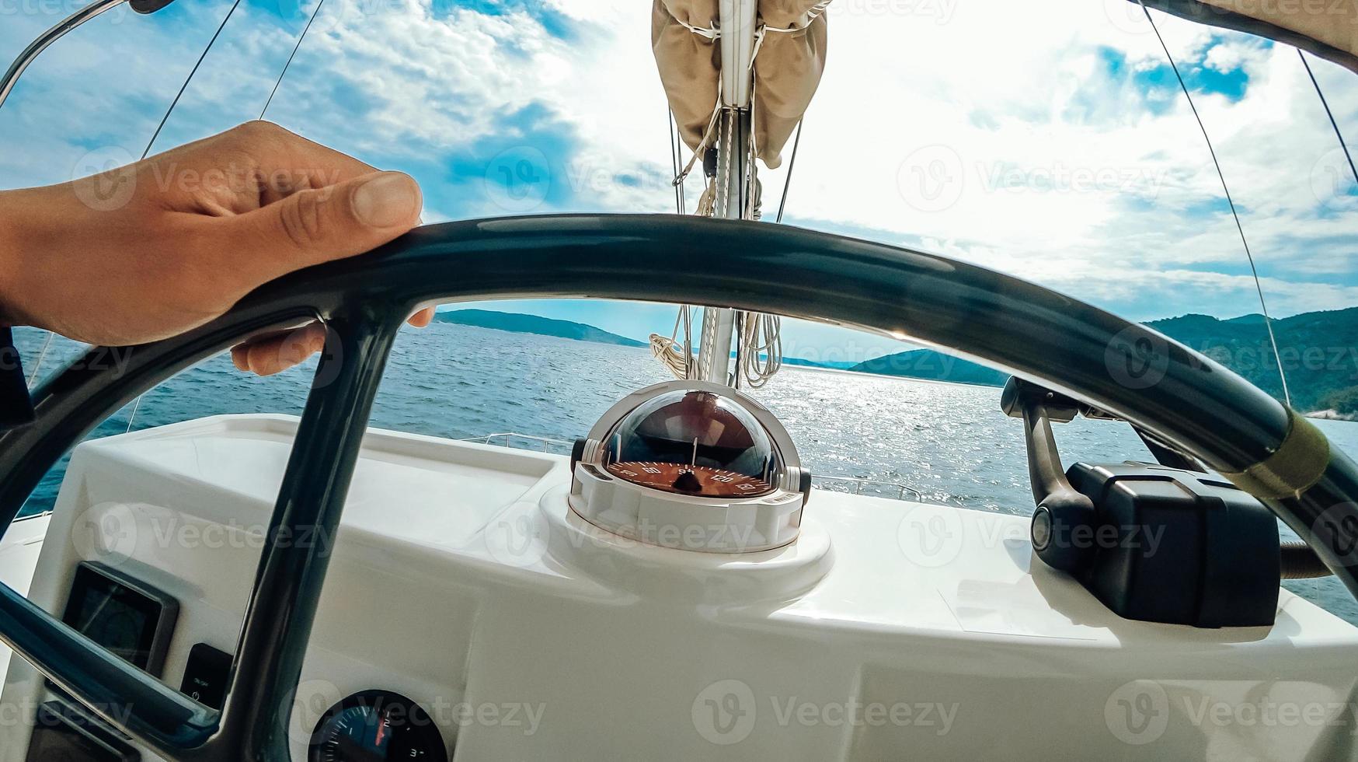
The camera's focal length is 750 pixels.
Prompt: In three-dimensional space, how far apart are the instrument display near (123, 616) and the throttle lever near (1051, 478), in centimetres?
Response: 70.0 centimetres.

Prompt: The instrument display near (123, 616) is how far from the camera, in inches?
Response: 20.9 inches.

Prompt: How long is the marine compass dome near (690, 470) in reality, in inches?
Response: 6.9 inches.

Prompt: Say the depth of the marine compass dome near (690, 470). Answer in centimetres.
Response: 56.0 centimetres.

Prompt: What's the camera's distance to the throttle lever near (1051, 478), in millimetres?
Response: 605 millimetres.

